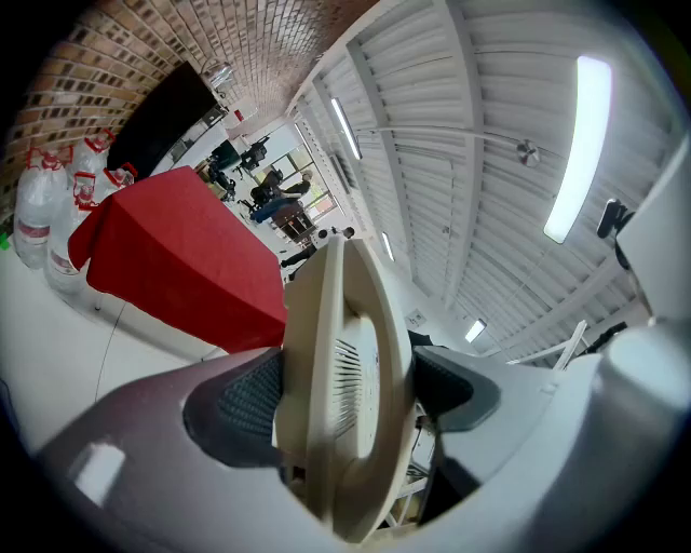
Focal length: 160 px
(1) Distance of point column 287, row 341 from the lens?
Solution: 0.082 meters
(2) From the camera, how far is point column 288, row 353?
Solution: 0.078 meters
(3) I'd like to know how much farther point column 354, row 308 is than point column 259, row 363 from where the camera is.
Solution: 0.024 meters
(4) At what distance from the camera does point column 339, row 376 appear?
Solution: 0.067 meters
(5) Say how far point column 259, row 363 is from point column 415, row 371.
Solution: 0.073 meters
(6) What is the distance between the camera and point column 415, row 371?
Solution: 0.071 meters
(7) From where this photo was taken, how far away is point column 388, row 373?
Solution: 0.064 meters
